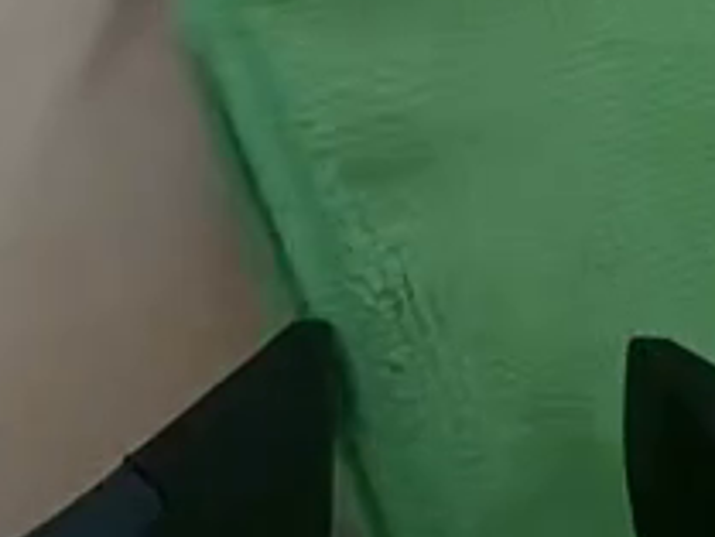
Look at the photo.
- depth reading for the spot at pixel (614, 422) (millimetres): 128
- the spot at pixel (138, 59) distance from lens (millimetres): 126
- lens-to-spot at pixel (644, 251) distance (millimetres): 129
- depth reading for the spot at pixel (59, 340) (millimetres): 124
- measured distance the spot at pixel (583, 289) to the spot at pixel (644, 251) (millimetres): 9
